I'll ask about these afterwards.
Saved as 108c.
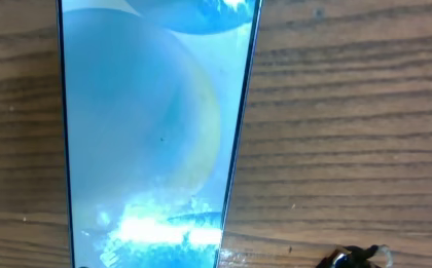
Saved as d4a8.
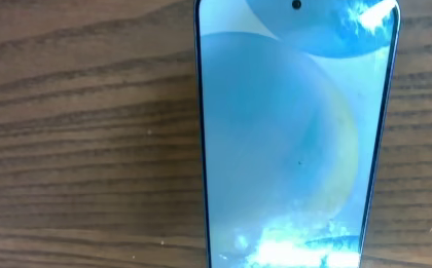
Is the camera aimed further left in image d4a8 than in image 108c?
yes
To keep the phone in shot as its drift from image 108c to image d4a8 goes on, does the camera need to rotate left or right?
right
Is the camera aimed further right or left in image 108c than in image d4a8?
right
